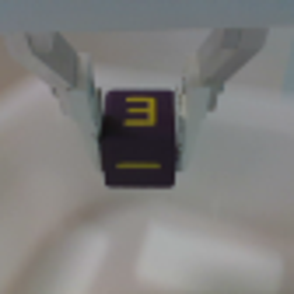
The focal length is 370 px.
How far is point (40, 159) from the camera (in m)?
0.245
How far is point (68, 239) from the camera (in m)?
0.253
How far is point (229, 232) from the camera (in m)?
0.247
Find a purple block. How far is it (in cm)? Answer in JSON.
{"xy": [141, 141], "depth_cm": 16.8}
